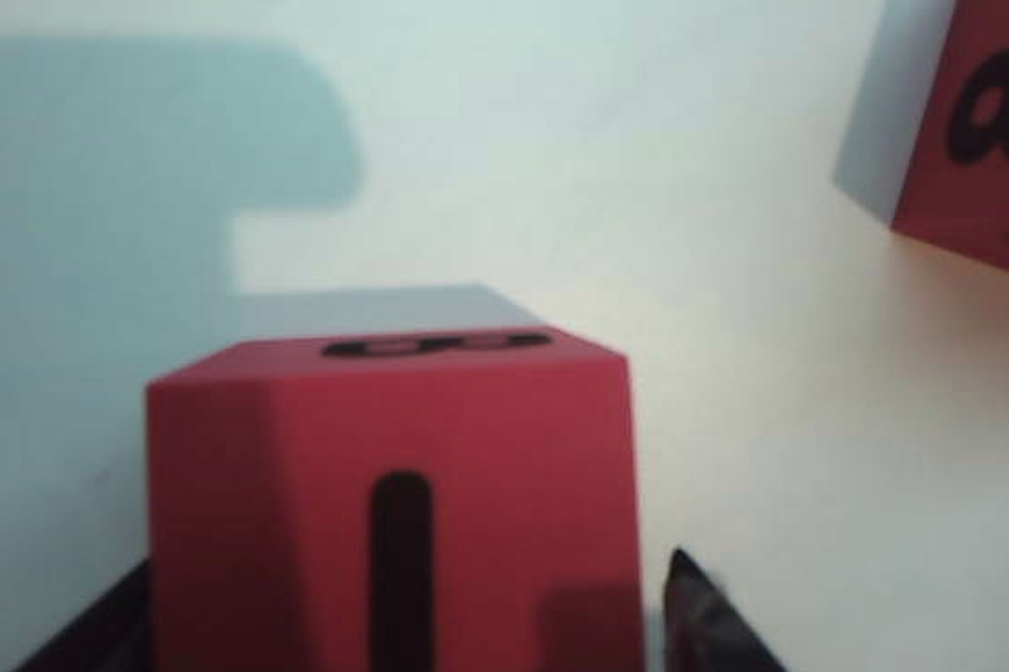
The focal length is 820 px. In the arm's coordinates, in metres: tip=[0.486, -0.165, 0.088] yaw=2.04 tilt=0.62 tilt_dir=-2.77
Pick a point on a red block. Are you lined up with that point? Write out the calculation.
Red block: at (393, 520)
Going straight down, the gripper lands at: (422, 579)
Offset right in the picture ≈ -0.003 m
Offset up in the picture ≈ 0.008 m
Picture right, in the arm's axes = (cos(yaw), sin(yaw)) = (cos(2.04), sin(2.04)) = (-0.452, 0.892)
Picture up, in the arm's axes = (-sin(yaw), cos(yaw)) = (-0.892, -0.452)
Move = offset right × picture right + offset up × picture up = -0.003 × (-0.452, 0.892) + 0.008 × (-0.892, -0.452) = (-0.006, -0.006) m
New position = tip + move = (0.486, -0.165) + (-0.006, -0.006) = (0.480, -0.171) m
Length of the move = √((-0.006)² + (-0.006)²) = 0.008 m
Lined up (within 0.02 m)? 0.008 < 0.02, so yes
